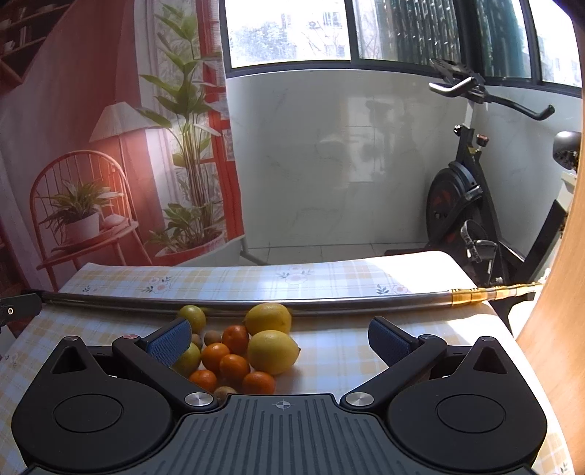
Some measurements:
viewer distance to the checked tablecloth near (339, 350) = 0.350 m
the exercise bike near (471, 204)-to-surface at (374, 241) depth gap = 0.694 m
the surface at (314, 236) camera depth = 1.576 m
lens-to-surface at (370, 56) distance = 1.139 m
